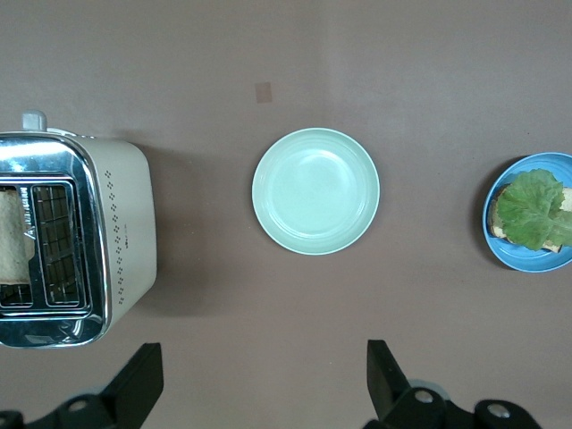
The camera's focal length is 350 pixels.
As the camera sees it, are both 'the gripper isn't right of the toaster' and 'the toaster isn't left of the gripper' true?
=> no
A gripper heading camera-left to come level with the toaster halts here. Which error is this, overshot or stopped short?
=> stopped short
